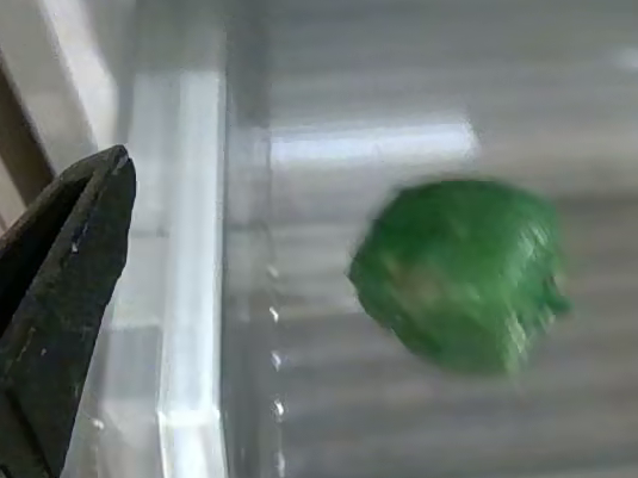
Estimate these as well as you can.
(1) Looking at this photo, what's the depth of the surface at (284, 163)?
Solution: 40.1 centimeters
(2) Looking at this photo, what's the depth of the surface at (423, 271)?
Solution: 27.4 centimeters
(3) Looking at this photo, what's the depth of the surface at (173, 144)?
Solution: 33.3 centimeters
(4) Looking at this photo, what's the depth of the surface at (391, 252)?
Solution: 28.2 centimeters
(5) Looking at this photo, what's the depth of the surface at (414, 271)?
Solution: 27.6 centimeters
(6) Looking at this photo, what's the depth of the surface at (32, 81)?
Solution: 33.4 centimeters
